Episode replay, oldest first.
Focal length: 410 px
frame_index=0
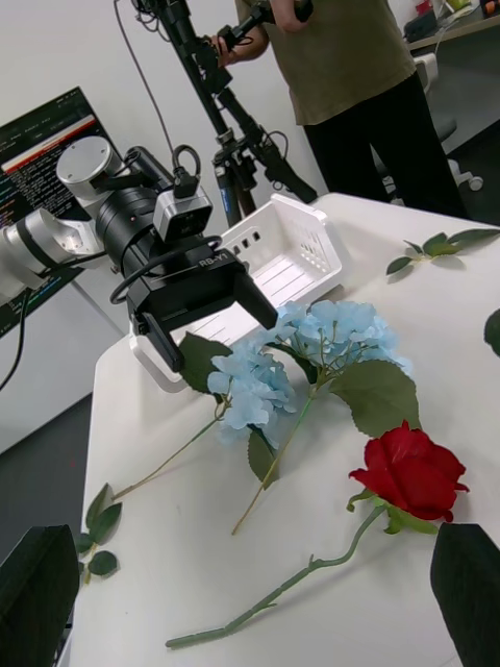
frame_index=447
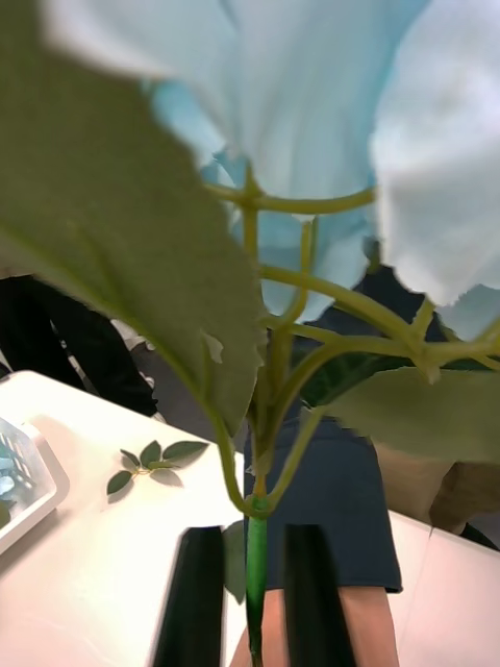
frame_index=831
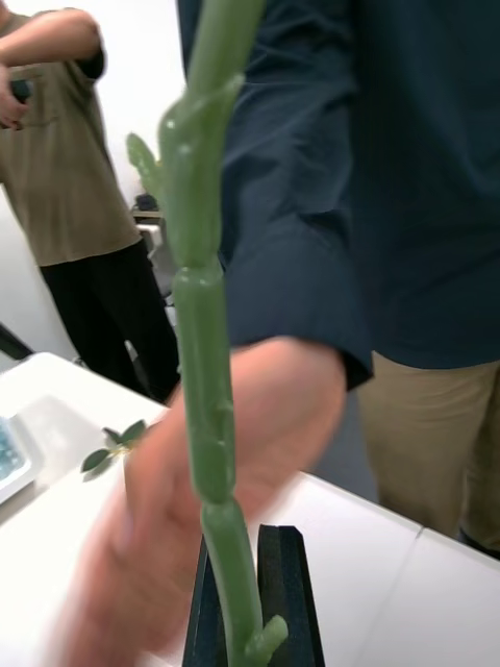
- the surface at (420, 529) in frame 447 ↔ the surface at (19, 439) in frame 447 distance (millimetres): 536
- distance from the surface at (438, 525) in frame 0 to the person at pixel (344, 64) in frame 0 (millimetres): 1200
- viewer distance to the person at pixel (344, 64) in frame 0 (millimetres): 1115
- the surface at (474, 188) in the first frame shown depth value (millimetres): 2067
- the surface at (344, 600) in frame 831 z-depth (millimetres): 358
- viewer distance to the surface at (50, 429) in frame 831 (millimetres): 675
